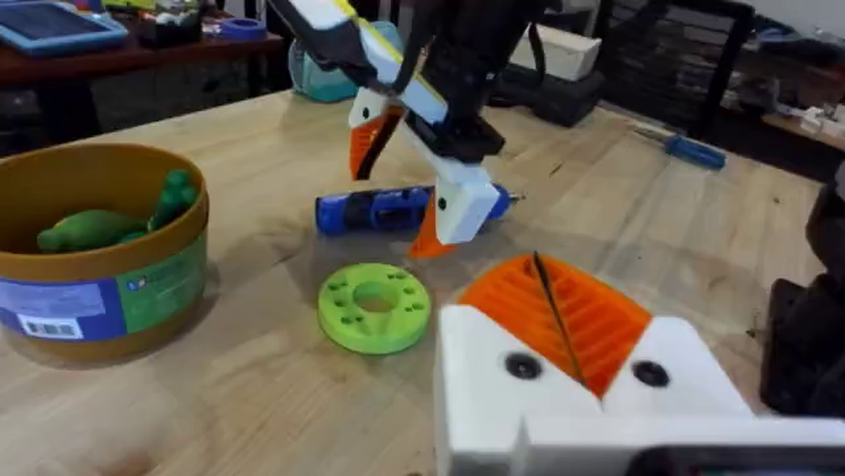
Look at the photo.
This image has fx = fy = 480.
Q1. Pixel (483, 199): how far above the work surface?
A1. It's 10.1 cm up.

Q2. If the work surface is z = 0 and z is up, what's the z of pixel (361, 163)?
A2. It's 6.4 cm up.

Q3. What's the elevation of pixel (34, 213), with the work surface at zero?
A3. Its height is 6.0 cm.

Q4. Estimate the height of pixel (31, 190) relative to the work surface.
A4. It's 7.6 cm up.

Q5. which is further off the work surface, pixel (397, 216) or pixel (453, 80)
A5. Pixel (453, 80) is higher.

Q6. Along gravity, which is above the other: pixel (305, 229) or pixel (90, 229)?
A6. It's pixel (90, 229).

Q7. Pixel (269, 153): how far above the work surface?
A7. Its height is 0.0 cm.

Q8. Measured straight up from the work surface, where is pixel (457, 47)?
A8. It's 19.4 cm up.

